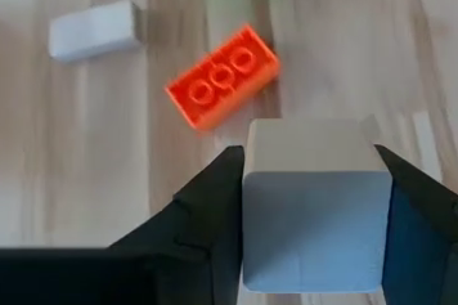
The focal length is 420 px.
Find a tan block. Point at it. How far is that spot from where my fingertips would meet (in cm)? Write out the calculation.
Where the fingertips would meet: at (306, 169), depth ≈ 11.0 cm
Tan block: at (314, 203), depth ≈ 8.4 cm
Forward = object depth − fingertip depth = 8.4 − 11.0 = -2.6 cm
Right of the fingertips ≈ -0.1 cm
Down from the fingertips ≈ 0.3 cm
Straight-line distance = √(forward² + right² + down²) = √((-2.6)² + (-0.1)² + 0.3²) = 2.6 cm
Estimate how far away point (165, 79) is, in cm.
27.7
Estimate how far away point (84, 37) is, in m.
0.280
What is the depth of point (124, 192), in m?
0.259
